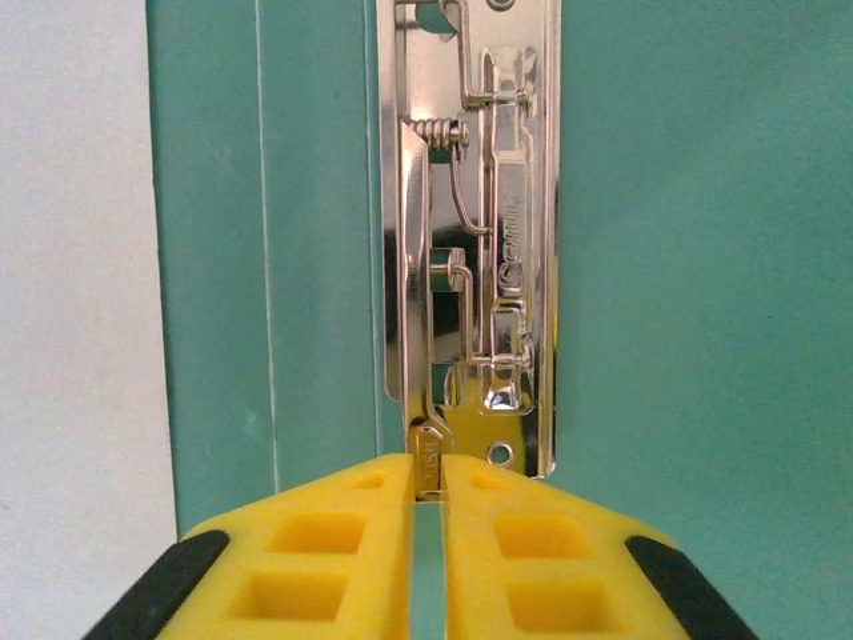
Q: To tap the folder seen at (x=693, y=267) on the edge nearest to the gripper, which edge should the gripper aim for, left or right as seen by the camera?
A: Left.
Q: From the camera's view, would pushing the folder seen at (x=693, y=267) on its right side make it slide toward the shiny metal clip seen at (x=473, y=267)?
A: Yes.
